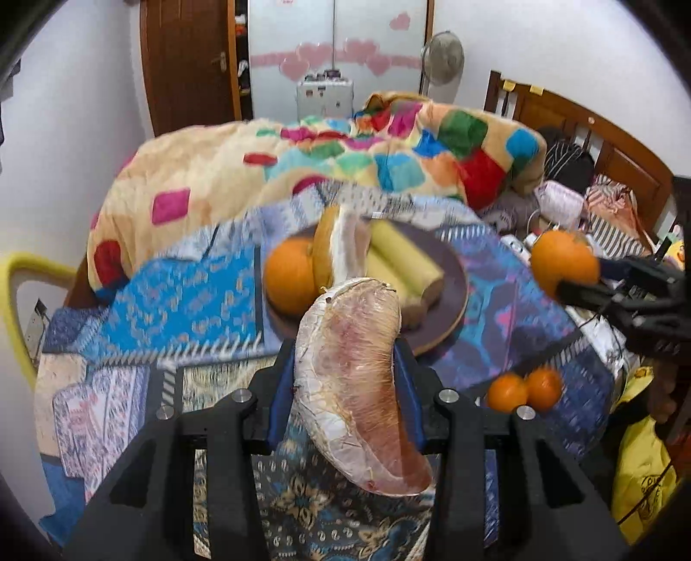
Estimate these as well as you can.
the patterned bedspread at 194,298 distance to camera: 246 mm
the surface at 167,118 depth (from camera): 1713 mm
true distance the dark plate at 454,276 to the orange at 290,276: 156 mm
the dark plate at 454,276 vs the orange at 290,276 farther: The dark plate
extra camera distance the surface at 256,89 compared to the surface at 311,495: 1349 mm
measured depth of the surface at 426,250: 282 mm
